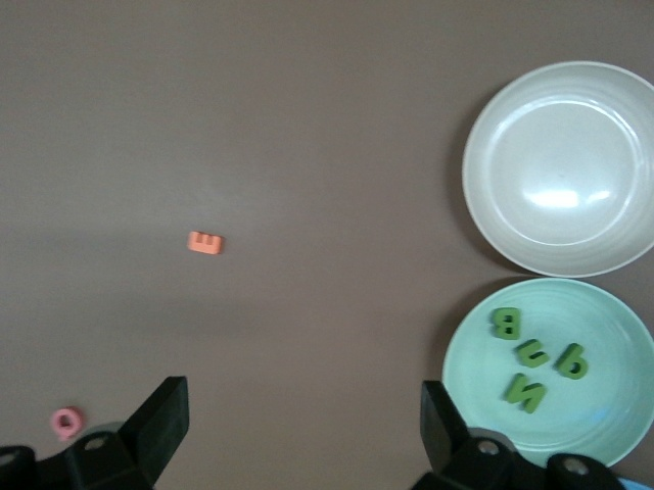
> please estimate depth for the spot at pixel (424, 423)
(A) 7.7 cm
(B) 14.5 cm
(B) 14.5 cm
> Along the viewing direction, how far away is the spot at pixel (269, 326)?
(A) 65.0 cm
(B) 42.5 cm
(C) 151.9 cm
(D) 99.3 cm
(B) 42.5 cm
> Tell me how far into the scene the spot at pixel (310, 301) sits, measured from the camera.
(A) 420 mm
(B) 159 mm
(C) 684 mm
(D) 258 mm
(A) 420 mm
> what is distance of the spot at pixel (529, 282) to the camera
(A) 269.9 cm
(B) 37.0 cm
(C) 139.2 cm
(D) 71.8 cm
(B) 37.0 cm
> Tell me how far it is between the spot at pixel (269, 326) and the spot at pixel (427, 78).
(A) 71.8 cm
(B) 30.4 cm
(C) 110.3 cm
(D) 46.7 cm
(B) 30.4 cm
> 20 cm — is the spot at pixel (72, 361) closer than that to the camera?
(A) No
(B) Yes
(A) No
